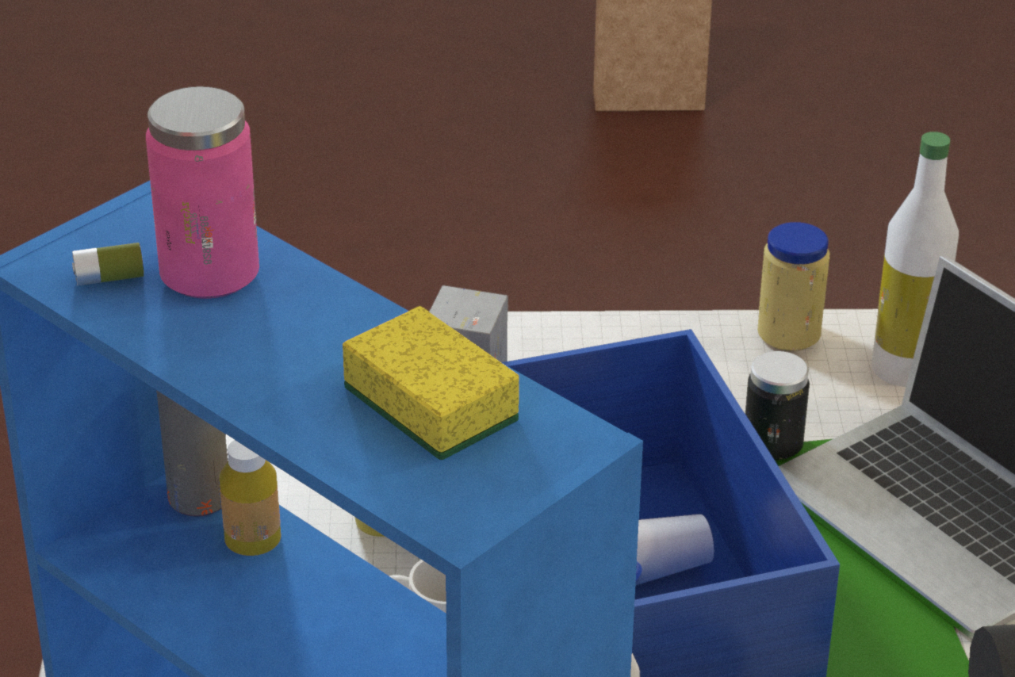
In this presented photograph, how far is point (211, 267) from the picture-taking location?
1.674 metres

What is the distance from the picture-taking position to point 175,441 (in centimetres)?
187.6

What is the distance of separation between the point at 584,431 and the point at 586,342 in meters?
1.062

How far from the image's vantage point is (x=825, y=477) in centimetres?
241.2

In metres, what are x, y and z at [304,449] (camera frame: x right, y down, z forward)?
(-0.138, 0.075, 1.554)

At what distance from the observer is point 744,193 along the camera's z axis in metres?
4.295

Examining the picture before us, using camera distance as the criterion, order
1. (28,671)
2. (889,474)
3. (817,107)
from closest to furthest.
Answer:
(889,474) < (28,671) < (817,107)

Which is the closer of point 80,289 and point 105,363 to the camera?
point 80,289

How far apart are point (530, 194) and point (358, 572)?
246.5cm

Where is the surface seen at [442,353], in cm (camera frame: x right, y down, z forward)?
(-4.5, 1.1, 157.6)

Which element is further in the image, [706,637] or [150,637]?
[706,637]

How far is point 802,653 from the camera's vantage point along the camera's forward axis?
83.39 inches

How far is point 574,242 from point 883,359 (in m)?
1.633

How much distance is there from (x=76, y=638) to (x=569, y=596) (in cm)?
58.1

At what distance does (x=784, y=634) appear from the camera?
2.096m

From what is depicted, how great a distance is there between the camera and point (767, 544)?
221.7 centimetres

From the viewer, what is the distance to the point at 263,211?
4233mm
